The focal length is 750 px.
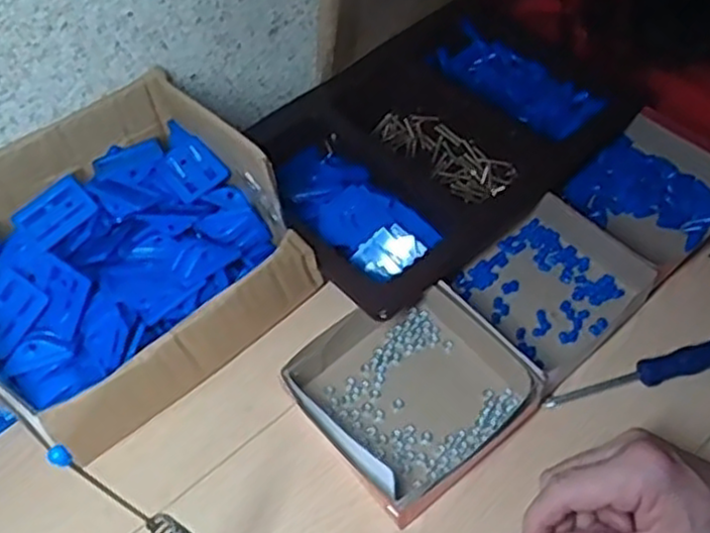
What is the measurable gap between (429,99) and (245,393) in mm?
293

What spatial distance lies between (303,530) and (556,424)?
0.549 feet

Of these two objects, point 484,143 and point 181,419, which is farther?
point 484,143

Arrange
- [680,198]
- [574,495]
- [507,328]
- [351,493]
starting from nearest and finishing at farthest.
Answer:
[574,495]
[351,493]
[507,328]
[680,198]

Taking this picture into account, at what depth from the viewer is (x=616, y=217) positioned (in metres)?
0.571

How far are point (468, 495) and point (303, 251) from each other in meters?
0.182

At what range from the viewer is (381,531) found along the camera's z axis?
44.7cm

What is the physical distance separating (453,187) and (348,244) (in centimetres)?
11.0

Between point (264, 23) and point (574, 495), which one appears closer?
point (574, 495)

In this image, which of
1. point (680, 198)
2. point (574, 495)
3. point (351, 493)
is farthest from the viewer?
point (680, 198)

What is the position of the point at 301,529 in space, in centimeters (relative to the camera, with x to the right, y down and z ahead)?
(-3.1, 15.5, 45.6)

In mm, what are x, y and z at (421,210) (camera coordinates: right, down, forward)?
(49, -42, 553)

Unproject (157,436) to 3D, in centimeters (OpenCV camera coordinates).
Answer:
(-12.7, 11.0, 50.0)

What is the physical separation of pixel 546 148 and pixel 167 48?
29.1cm

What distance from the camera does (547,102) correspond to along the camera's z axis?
1.997ft

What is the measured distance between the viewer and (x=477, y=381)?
501 mm

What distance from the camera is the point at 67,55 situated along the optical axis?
18.42 inches

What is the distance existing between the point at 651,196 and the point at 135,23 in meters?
0.400

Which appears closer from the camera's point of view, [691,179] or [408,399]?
[408,399]

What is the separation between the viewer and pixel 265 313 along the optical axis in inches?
19.66

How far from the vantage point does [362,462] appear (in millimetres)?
444

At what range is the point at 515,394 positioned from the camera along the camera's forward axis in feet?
1.600

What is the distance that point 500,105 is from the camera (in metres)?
0.625
